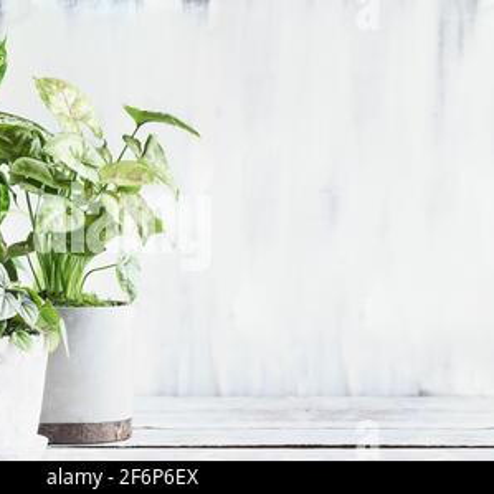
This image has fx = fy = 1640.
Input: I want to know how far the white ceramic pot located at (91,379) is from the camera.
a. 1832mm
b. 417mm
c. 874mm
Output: a
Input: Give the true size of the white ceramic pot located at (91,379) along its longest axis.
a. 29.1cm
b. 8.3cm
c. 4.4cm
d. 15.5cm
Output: d
